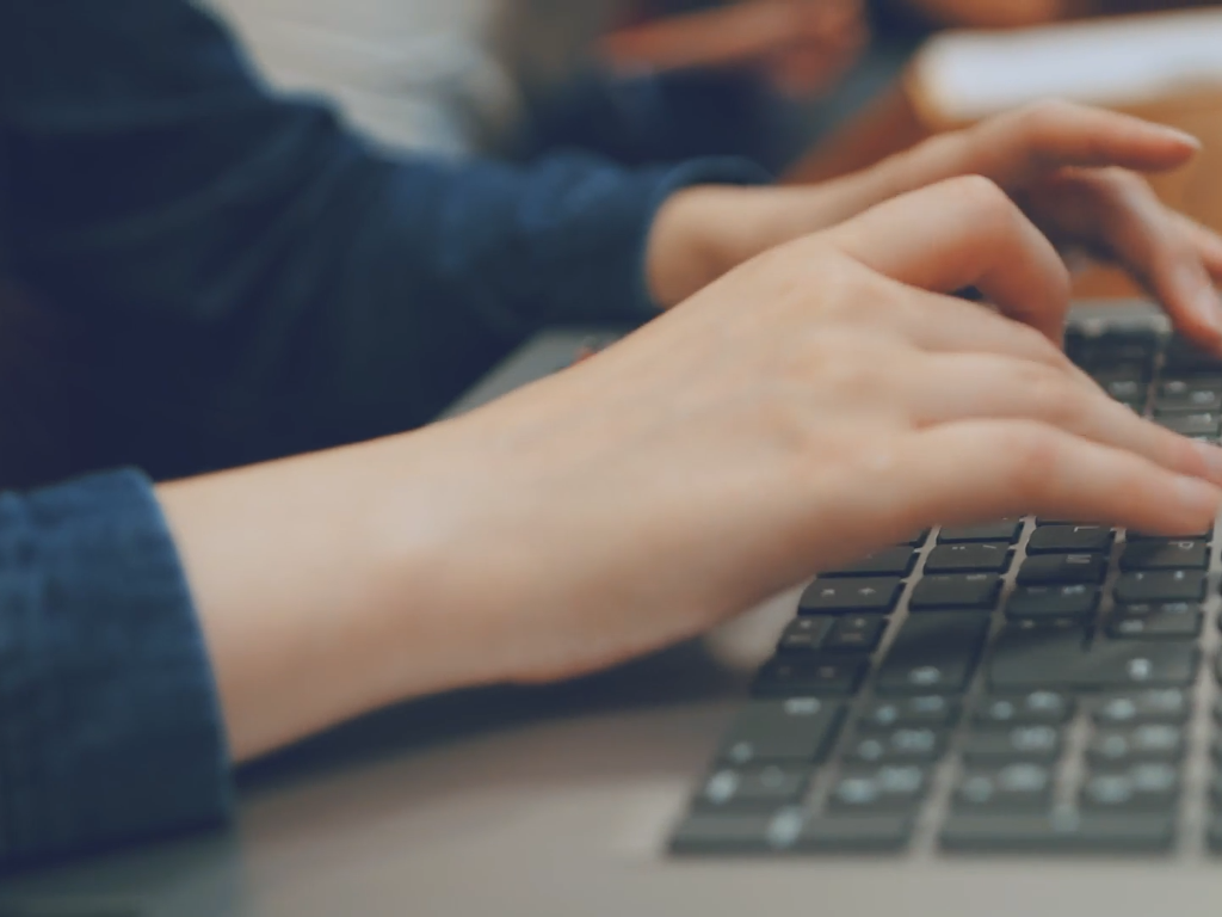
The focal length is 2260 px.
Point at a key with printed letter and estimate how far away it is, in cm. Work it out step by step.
Position in the image: (933, 654)
Edge pixels: (875, 685), (988, 622)
Span in the image = √((988 - 875)² + (685 - 622)²) = 129 px
Actual span ≈ 2.2 cm
Distance = focal length × actual span / span in the image = 2260 × 2.2 / 129 = 38.5 cm
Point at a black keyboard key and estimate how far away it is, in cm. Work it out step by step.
Position in the image: (1059, 832)
Edge pixels: (942, 832), (1173, 832)
Span in the image = 1173 - 942 = 231 px
Actual span ≈ 3.5 cm
Distance = focal length × actual span / span in the image = 2260 × 3.5 / 231 = 34.2 cm
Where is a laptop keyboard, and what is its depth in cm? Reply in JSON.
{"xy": [1099, 657], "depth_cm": 37.6}
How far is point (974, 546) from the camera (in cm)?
42.7
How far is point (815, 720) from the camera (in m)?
0.37
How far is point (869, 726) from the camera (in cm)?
36.7
